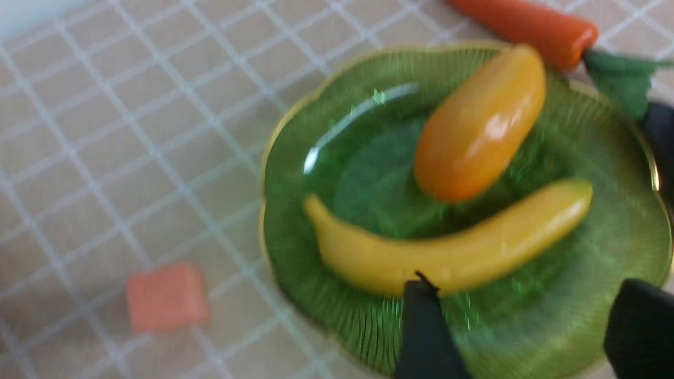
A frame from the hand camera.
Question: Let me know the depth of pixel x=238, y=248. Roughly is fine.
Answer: 30 cm

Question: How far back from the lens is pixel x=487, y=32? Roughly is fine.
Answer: 36 cm

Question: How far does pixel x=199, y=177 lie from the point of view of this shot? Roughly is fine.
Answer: 32 cm

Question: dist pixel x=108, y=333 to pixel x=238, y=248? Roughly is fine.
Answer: 9 cm

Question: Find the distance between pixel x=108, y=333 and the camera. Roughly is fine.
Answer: 28 cm

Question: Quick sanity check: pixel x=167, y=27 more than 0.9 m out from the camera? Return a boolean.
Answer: false

